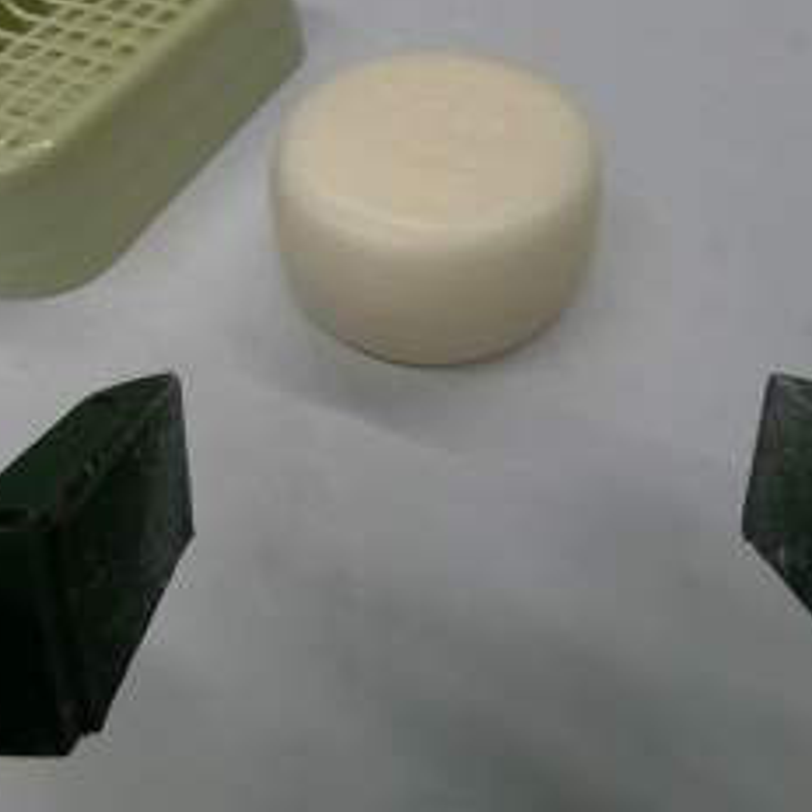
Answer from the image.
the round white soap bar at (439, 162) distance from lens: 6 inches
